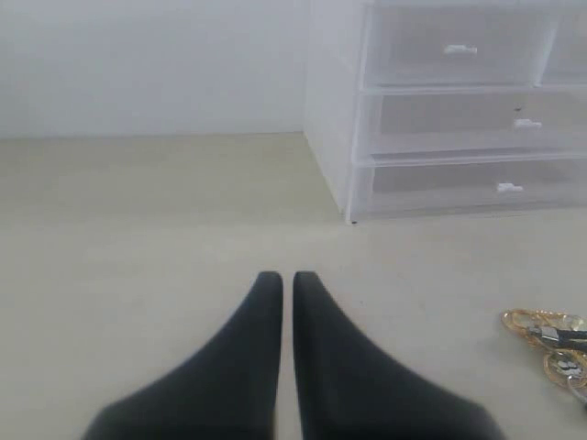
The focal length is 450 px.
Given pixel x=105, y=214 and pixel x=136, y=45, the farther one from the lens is pixel x=136, y=45.
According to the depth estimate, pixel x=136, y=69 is 616 millimetres from the camera.
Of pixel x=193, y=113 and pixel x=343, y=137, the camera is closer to pixel x=343, y=137.
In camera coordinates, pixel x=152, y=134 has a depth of 669 millimetres.
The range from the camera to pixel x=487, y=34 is 411 millimetres.
